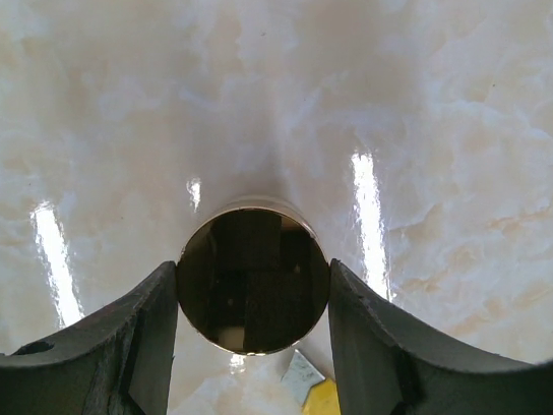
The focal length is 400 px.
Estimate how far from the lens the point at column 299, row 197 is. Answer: 0.185 m
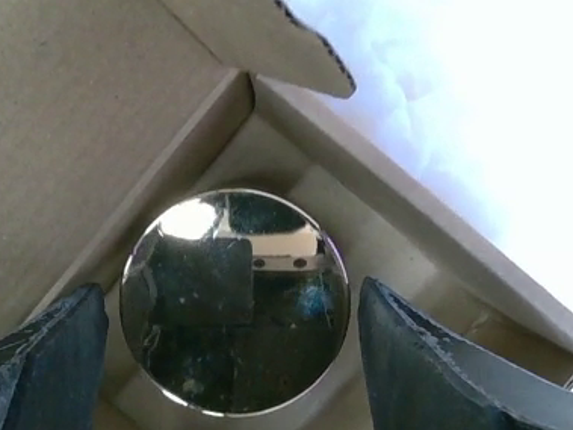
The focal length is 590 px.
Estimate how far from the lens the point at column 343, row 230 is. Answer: 0.192 m
